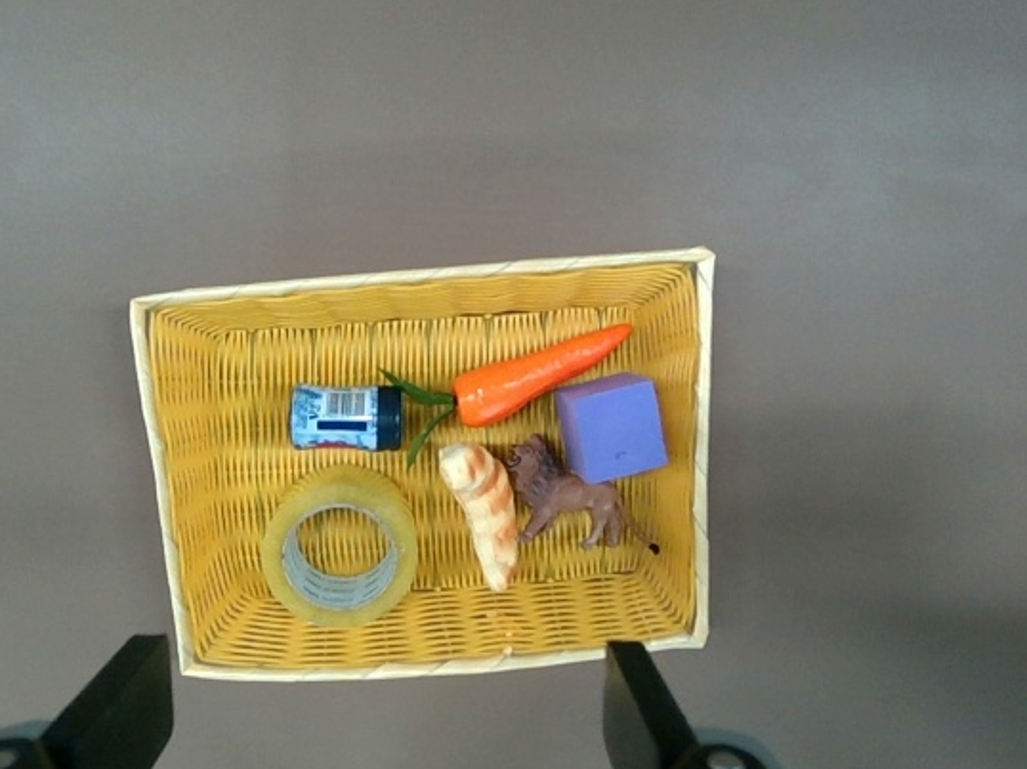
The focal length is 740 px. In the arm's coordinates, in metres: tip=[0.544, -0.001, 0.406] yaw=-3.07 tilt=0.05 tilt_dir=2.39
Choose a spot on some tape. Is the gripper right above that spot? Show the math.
Tape: pixel (327, 600)
Where the gripper would land: (404, 392)
Gap right in the image ≈ -0.060 m
Gap up in the image ≈ -0.155 m
Image right, in the arm's axes = (cos(yaw), sin(yaw)) = (cos(-3.07), sin(-3.07)) = (-0.997, -0.072)
Image up, in the arm's axes = (-sin(yaw), cos(yaw)) = (0.072, -0.997)
Move = gap right * image right + gap up * image up = -0.060 * (-0.997, -0.072) + (-0.155) * (0.072, -0.997) = (0.049, 0.159) m
New position = tip + move = (0.544, -0.001) + (0.049, 0.159) = (0.593, 0.158) m
Length of the move = sqrt(0.049^2 + 0.159^2) = 0.166 m
Lined up (within 0.02 m)? 0.166 >= 0.02, so no
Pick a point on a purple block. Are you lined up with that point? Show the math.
Purple block: pixel (611, 415)
Where the gripper would land: (404, 392)
Gap right in the image ≈ 0.140 m
Gap up in the image ≈ -0.013 m
Image right, in the arm's axes = (cos(yaw), sin(yaw)) = (cos(-3.07), sin(-3.07)) = (-0.997, -0.072)
Image up, in the arm's axes = (-sin(yaw), cos(yaw)) = (0.072, -0.997)
Move = gap right * image right + gap up * image up = 0.140 * (-0.997, -0.072) + (-0.013) * (0.072, -0.997) = (-0.141, 0.003) m
New position = tip + move = (0.544, -0.001) + (-0.141, 0.003) = (0.403, 0.002) m
Length of the move = sqrt((-0.141)^2 + 0.003^2) = 0.141 m
Lined up (within 0.02 m)? 0.141 >= 0.02, so no
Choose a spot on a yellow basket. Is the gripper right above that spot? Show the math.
Yellow basket: pixel (224, 355)
Where the gripper would land: (404, 392)
Gap right in the image ≈ -0.133 m
Gap up in the image ≈ 0.026 m
Image right, in the arm's axes = (cos(yaw), sin(yaw)) = (cos(-3.07), sin(-3.07)) = (-0.997, -0.072)
Image up, in the arm's axes = (-sin(yaw), cos(yaw)) = (0.072, -0.997)
Move = gap right * image right + gap up * image up = -0.133 * (-0.997, -0.072) + 0.026 * (0.072, -0.997) = (0.134, -0.016) m
New position = tip + move = (0.544, -0.001) + (0.134, -0.016) = (0.678, -0.017) m
Length of the move = sqrt(0.134^2 + (-0.016)^2) = 0.135 m
Lined up (within 0.02 m)? 0.135 >= 0.02, so no
